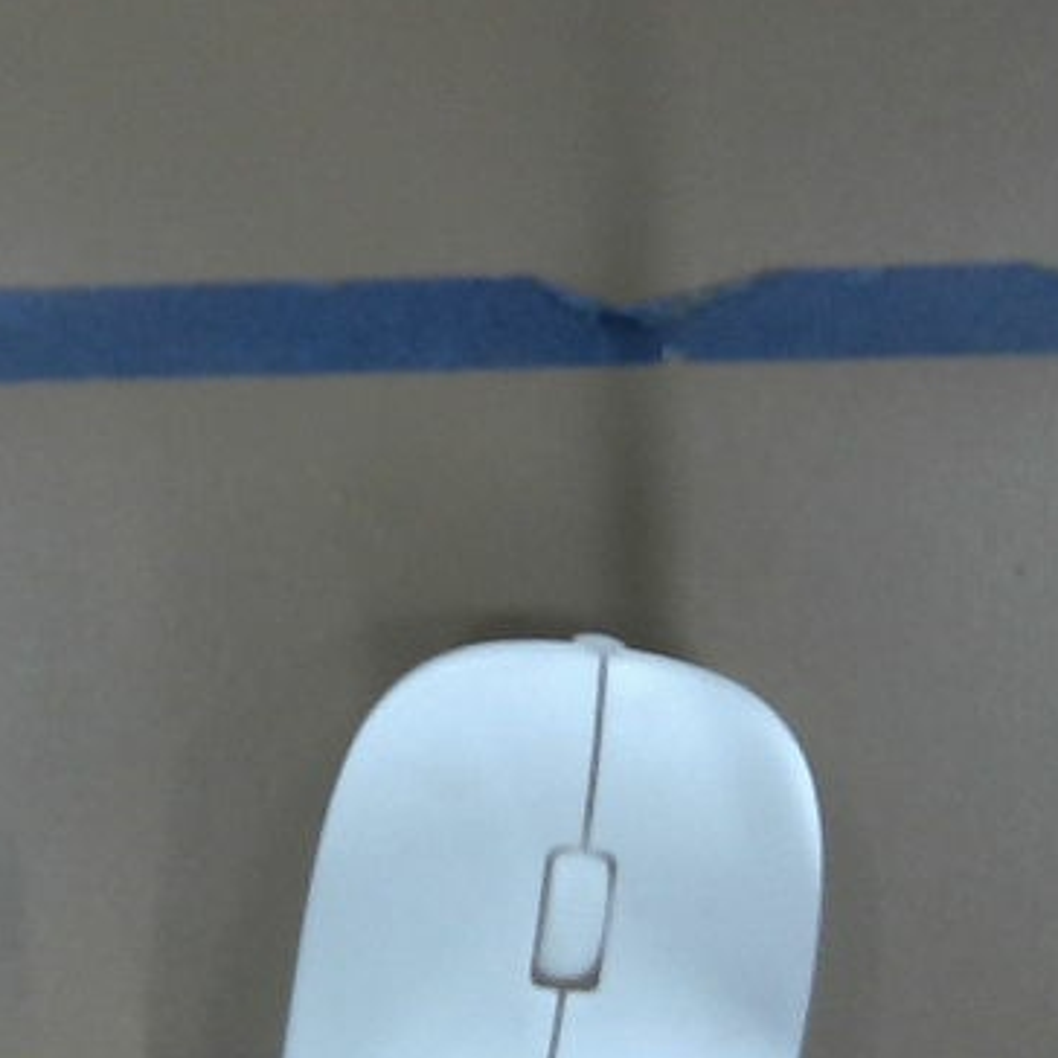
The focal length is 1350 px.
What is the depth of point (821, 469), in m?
0.154
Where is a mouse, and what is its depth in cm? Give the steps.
Position in the image: (553, 983)
Edge pixels: (299, 959), (802, 1029)
Apparent size = √((802 - 299)² + (1029 - 959)²) = 508 px
Actual size ≈ 5.7 cm
Depth = focal length × actual size / apparent size = 1350 × 5.7 / 508 = 15.1 cm
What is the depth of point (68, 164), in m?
0.140
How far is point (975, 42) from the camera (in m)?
0.141
